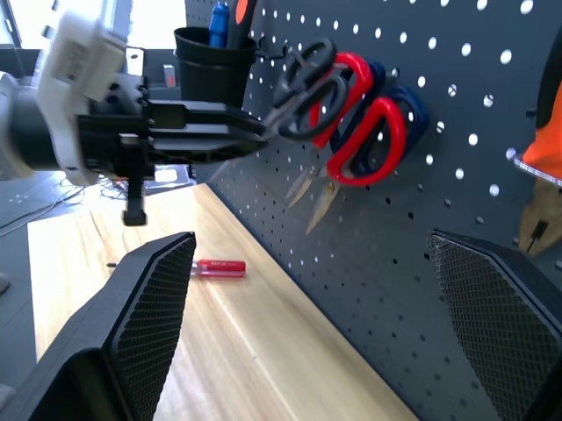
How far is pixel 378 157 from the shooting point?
24.7 centimetres

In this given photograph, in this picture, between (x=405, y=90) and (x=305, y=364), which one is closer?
(x=405, y=90)

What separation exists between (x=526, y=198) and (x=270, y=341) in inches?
11.06

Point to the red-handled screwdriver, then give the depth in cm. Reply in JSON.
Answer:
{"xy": [219, 267], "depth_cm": 45.1}

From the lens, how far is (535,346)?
62 mm

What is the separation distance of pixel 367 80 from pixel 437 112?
4.8 centimetres

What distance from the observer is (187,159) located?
0.715 feet

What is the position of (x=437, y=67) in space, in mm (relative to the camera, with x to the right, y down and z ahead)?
(97, -86, 208)

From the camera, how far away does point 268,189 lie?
448mm

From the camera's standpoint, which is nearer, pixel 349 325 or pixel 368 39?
pixel 368 39

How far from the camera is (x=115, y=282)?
0.07 meters

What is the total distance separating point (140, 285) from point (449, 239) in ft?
0.26

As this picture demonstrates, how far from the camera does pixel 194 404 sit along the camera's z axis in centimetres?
31.6

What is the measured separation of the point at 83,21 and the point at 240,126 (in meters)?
0.10

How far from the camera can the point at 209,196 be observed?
62.8cm

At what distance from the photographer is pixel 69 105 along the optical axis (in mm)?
163

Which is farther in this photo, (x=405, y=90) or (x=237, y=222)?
(x=237, y=222)

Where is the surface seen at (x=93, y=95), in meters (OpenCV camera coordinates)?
(-0.086, -0.054, 0.162)
